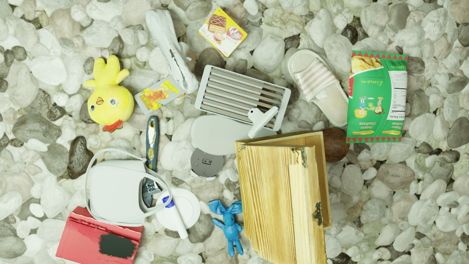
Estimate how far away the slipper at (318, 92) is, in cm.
95.9
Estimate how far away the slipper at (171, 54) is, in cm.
87.0
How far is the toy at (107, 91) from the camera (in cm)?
89.7
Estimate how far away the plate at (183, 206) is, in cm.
100.3
